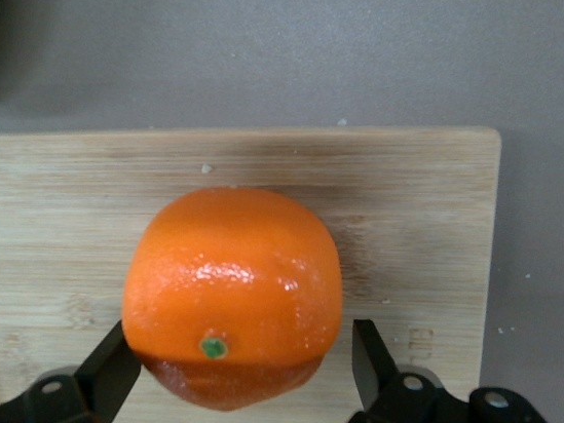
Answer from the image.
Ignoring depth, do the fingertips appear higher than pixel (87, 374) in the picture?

Yes.

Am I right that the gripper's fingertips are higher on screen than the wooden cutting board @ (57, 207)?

No.

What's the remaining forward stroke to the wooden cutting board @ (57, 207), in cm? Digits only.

1.3

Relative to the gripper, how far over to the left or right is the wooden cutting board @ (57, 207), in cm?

left by 8.3

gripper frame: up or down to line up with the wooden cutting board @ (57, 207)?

up

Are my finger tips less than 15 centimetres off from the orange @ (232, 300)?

Yes.

